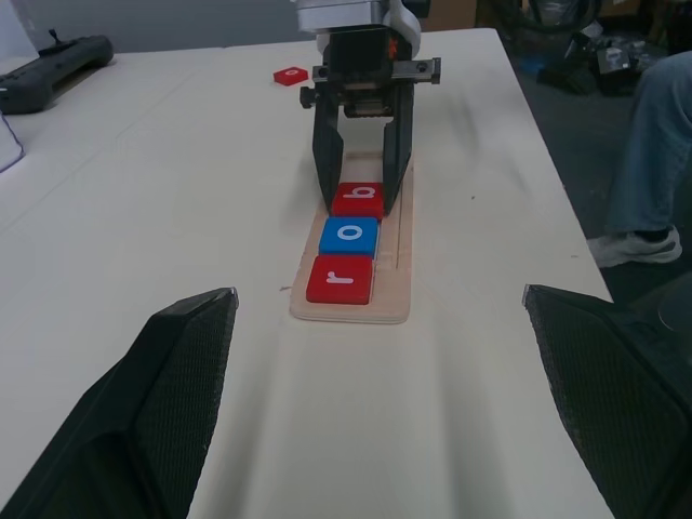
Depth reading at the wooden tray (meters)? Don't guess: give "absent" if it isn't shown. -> 0.206 m
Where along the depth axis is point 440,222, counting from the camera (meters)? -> 0.257 m
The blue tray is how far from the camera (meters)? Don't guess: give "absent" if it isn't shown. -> absent
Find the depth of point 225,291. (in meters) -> 0.100 m
